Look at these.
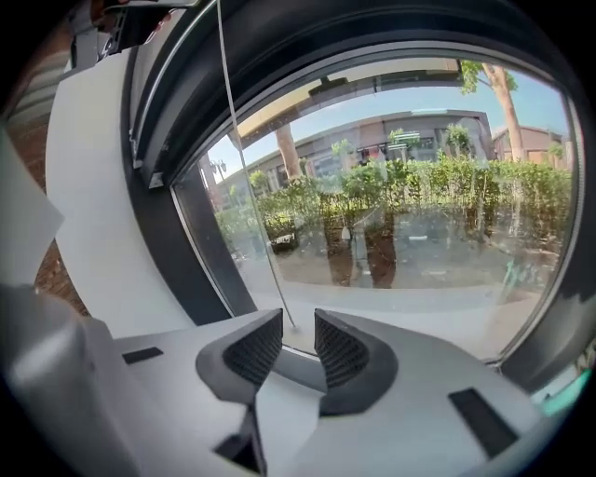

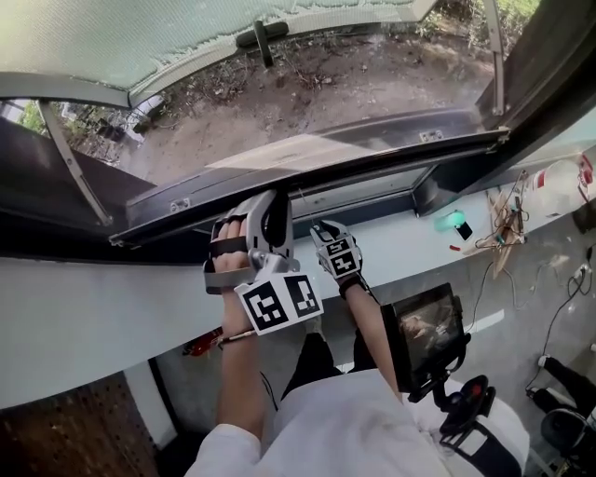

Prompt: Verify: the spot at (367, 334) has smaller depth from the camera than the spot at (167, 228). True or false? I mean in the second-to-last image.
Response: True.

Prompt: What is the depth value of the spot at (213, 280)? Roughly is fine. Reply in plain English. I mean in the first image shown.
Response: Looks like 17 inches.

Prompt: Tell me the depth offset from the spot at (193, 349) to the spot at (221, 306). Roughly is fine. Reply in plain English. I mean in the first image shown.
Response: Close to 16 inches.

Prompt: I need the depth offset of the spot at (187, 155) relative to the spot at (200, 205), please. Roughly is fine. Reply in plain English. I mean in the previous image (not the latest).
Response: Close to -7 inches.

